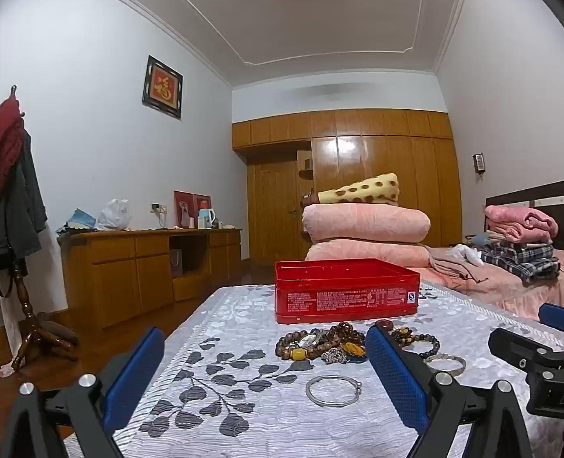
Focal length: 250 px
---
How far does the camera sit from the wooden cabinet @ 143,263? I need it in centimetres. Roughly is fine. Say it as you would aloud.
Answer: one hundred fifty-eight centimetres
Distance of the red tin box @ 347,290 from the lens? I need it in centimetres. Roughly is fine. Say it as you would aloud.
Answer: thirty-six centimetres
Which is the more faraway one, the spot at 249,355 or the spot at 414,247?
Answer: the spot at 414,247
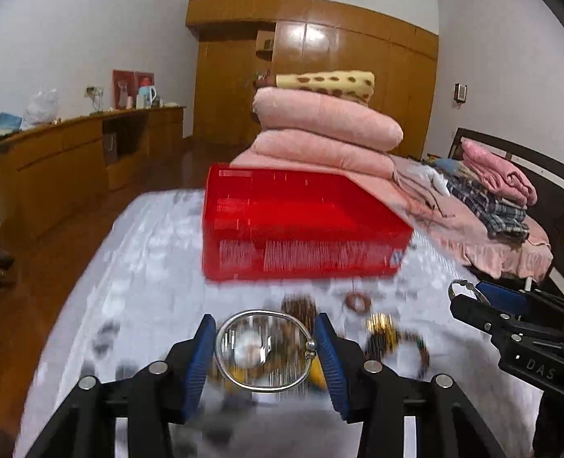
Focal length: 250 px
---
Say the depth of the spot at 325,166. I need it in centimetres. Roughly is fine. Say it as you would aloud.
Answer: one hundred four centimetres
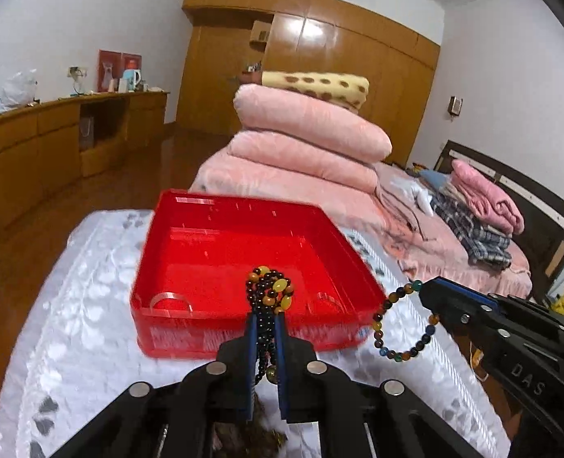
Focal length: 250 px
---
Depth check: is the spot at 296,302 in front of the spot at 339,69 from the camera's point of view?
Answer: yes
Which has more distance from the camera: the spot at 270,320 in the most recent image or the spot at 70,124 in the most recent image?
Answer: the spot at 70,124 in the most recent image
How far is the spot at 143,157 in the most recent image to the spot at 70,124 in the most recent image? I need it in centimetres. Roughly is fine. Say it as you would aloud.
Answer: ninety-five centimetres
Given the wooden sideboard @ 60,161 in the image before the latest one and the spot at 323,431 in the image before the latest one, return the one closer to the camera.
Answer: the spot at 323,431 in the image before the latest one
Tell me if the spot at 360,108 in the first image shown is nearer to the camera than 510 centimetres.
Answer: yes
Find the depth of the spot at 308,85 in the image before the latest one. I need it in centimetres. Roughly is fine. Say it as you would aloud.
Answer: ninety-four centimetres
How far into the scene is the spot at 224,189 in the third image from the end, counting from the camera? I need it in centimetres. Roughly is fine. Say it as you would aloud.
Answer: three hundred sixty-nine centimetres
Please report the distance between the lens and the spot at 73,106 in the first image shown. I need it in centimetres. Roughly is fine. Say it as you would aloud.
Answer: one hundred twenty-eight centimetres
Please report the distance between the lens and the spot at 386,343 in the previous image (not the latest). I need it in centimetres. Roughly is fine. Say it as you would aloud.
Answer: eighteen centimetres
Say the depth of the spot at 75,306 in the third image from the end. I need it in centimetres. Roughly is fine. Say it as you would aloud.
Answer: one hundred twenty-four centimetres
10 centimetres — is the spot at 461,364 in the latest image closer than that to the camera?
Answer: no
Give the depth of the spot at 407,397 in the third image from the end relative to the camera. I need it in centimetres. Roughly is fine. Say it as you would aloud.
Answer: six centimetres
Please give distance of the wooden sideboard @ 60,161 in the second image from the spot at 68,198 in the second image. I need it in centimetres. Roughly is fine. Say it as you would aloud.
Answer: twenty-six centimetres
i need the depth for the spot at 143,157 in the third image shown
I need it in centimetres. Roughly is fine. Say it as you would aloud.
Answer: two hundred one centimetres
